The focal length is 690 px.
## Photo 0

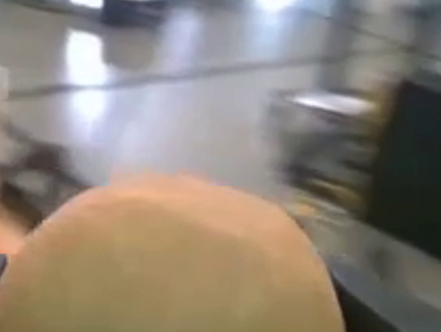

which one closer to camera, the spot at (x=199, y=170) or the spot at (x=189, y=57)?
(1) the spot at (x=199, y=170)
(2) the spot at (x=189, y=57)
1
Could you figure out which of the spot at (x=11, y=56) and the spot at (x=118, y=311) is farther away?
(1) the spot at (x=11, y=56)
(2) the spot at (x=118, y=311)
1
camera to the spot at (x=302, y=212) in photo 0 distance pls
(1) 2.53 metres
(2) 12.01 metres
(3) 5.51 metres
1
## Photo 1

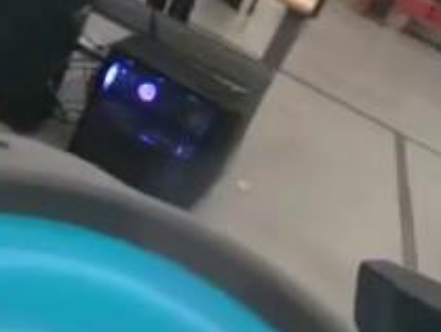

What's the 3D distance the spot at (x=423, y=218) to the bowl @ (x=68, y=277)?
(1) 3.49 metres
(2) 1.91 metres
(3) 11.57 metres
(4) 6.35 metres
1
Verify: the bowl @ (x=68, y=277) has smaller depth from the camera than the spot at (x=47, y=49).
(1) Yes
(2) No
1
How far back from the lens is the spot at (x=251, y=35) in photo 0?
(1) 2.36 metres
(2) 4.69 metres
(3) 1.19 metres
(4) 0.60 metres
2
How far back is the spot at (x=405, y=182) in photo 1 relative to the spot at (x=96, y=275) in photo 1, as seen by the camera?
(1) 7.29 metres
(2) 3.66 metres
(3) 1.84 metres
2
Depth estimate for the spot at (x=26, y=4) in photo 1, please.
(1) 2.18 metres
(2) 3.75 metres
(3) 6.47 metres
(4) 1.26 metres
1
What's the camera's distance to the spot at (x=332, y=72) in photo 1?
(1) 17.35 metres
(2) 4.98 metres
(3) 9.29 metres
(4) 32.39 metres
2
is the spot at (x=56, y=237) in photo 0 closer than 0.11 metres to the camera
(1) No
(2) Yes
2
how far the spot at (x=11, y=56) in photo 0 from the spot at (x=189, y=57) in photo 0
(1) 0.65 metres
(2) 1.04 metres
2
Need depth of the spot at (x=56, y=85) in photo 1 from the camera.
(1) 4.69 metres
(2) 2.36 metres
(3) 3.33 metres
2
